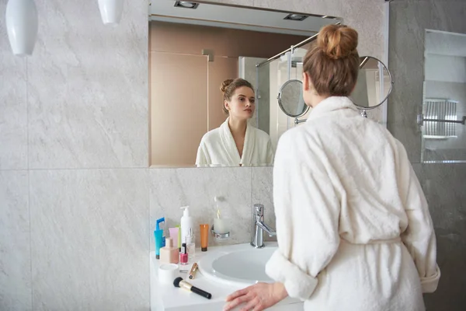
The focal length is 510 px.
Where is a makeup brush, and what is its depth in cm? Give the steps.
Pixel: (190, 288)
Edge pixels: (173, 281), (211, 297)
Size in pixels = sqrt((211 - 173)^2 + (297 - 281)^2) = 41 px
True size: about 14.0 cm
Depth = focal length * true size / size in pixels = 510 * 14.0 / 41 = 174.1 cm
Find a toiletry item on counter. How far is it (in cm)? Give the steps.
Pixel: (158, 237)
Edge pixels: (158, 258), (161, 218)
Size in pixels = sqrt((161 - 158)^2 + (258 - 218)^2) = 40 px
True size: about 15.9 cm
Depth = focal length * true size / size in pixels = 510 * 15.9 / 40 = 202.7 cm
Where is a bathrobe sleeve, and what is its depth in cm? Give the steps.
Pixel: (301, 216)
Edge pixels: (301, 135), (303, 298)
Size in pixels = sqrt((303 - 301)^2 + (298 - 135)^2) = 163 px
True size: about 46.2 cm
Depth = focal length * true size / size in pixels = 510 * 46.2 / 163 = 144.6 cm
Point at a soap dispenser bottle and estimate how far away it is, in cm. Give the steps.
Pixel: (186, 224)
Edge pixels: (182, 244), (187, 206)
Size in pixels = sqrt((187 - 182)^2 + (244 - 206)^2) = 38 px
True size: about 15.3 cm
Depth = focal length * true size / size in pixels = 510 * 15.3 / 38 = 205.3 cm
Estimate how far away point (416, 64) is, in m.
2.286
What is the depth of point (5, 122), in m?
1.893
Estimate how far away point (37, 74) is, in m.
1.916
